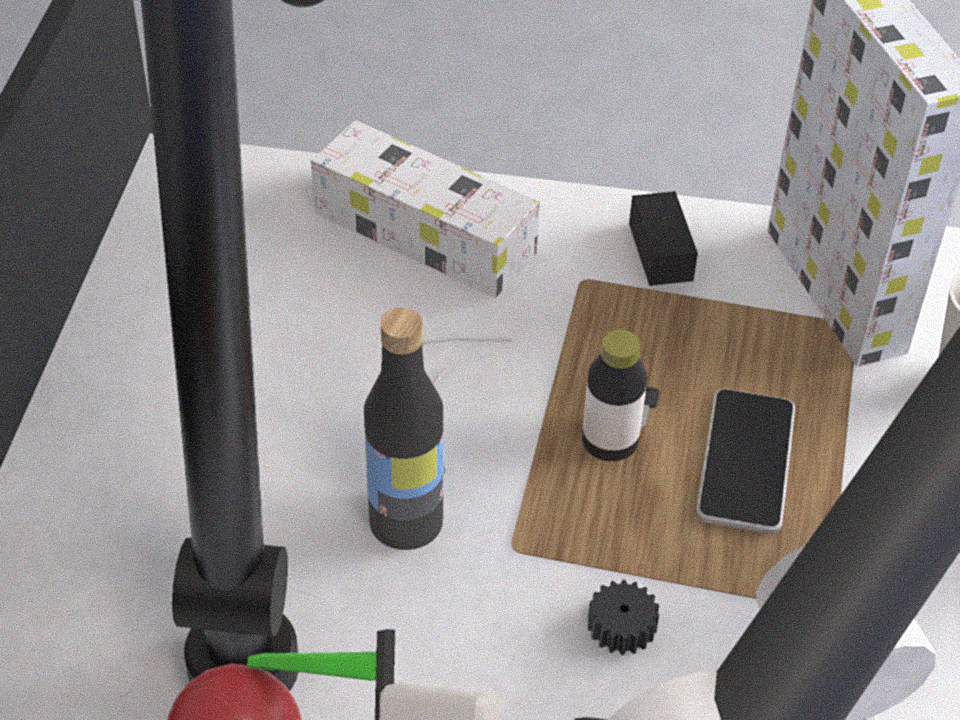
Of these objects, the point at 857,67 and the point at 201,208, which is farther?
the point at 857,67

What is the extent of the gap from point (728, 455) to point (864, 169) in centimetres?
26.1

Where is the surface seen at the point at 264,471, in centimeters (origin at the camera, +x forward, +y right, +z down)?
(140.4, -17.8, 9.2)

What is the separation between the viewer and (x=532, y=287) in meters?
1.555

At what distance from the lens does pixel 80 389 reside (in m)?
1.461

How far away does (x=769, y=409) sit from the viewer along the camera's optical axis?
1.447 m

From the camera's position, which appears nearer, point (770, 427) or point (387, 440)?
point (387, 440)

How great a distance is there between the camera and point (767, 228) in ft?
5.276

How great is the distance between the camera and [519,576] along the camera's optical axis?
4.387 ft

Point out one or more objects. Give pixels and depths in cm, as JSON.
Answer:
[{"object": "block", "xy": [663, 238], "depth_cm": 154.6}, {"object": "phone", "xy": [746, 461], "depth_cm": 140.7}]

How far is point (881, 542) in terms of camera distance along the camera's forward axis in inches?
32.19

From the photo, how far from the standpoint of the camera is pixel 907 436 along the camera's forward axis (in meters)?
0.838

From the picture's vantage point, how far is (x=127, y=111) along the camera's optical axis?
1.613 m

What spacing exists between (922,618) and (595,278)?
43.9cm

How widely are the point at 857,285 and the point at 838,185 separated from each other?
0.087 meters

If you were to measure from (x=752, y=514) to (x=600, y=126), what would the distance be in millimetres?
1386

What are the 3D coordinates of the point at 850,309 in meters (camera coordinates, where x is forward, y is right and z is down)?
(1.479, 0.323, -0.044)

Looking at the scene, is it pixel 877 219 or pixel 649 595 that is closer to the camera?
pixel 649 595
